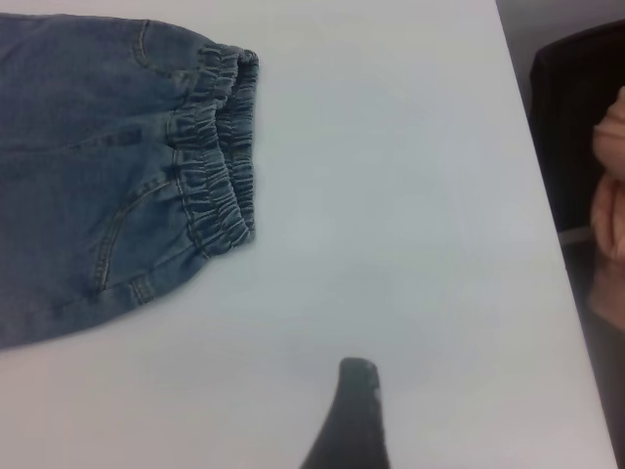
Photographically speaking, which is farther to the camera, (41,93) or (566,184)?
(566,184)

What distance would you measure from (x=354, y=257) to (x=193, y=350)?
0.461ft

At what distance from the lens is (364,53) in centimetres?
59.3

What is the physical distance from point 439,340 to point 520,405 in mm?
66

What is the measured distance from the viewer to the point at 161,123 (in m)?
0.523

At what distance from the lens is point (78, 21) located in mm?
613

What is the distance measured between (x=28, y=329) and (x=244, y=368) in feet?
0.532

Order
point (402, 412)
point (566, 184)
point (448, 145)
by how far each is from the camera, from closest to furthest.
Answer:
point (402, 412) → point (448, 145) → point (566, 184)

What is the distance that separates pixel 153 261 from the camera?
0.456 metres

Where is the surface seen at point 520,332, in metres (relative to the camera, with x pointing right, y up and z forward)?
(0.151, -0.066, 0.425)

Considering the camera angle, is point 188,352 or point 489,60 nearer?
point 188,352

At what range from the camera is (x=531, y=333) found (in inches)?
16.70

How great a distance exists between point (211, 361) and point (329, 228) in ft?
0.462

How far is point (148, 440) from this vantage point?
1.293ft

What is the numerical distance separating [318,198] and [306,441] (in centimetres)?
19.8

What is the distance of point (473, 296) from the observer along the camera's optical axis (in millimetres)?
442

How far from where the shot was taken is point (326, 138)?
1.750 ft

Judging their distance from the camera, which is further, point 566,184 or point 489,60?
point 566,184

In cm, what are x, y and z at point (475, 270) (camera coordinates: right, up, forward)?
(12.7, -2.3, 45.4)

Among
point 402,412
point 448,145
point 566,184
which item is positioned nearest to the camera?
point 402,412

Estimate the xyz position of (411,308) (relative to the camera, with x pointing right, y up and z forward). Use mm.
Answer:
(77, -51, 438)

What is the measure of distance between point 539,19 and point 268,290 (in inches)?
25.00

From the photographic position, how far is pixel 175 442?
39.3 cm
